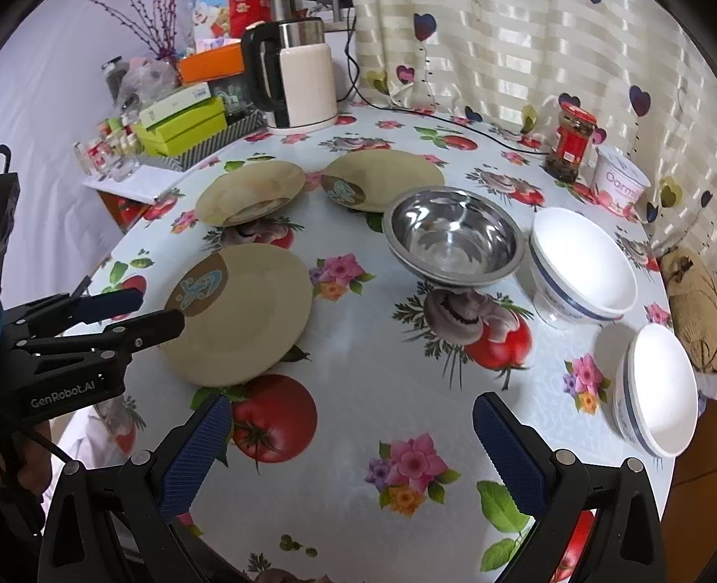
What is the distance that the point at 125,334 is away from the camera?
11.0cm

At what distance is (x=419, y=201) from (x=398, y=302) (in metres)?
0.109

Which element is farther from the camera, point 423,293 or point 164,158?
point 164,158

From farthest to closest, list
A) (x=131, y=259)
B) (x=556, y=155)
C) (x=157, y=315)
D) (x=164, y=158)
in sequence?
(x=164, y=158)
(x=556, y=155)
(x=131, y=259)
(x=157, y=315)

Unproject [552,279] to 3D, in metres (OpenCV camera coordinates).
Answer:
(0.135, -0.011, 0.171)

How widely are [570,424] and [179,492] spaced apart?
248 mm

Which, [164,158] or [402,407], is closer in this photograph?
[402,407]

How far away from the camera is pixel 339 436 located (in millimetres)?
178

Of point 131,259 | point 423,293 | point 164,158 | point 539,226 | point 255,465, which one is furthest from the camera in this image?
point 164,158

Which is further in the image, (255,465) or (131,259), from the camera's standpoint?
(131,259)

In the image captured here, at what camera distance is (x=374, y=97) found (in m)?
0.565

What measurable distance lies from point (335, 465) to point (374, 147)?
1.425ft

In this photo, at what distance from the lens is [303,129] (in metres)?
0.480

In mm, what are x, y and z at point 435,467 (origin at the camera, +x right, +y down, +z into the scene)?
(52, 114, 161)

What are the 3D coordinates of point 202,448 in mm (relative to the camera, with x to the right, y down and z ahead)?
(-51, 51, 75)

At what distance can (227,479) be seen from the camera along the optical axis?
156mm

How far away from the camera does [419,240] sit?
284 mm

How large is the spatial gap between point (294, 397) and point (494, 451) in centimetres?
14.9

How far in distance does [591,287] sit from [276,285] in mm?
290

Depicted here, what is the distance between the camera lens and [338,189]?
1.062 feet

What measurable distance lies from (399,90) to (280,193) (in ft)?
1.452

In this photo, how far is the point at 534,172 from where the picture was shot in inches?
15.49

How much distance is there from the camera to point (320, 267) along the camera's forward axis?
10.63 inches
